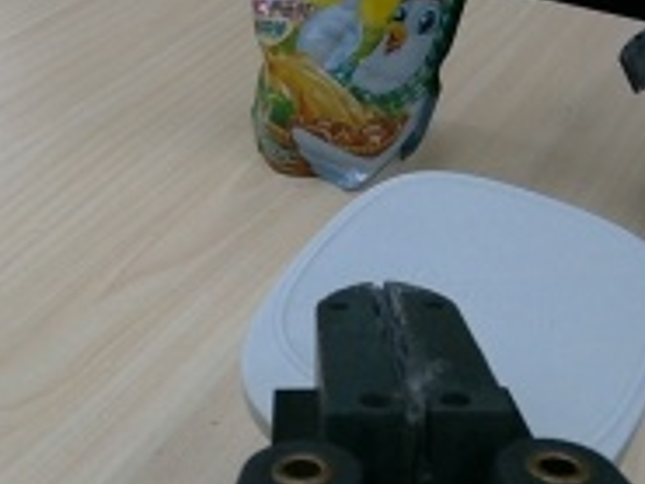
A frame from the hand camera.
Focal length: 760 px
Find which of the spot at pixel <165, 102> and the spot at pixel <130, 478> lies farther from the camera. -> spot at pixel <165, 102>
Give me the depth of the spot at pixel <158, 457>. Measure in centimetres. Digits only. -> 25.5
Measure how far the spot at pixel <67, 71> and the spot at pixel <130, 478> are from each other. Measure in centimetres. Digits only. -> 28.7
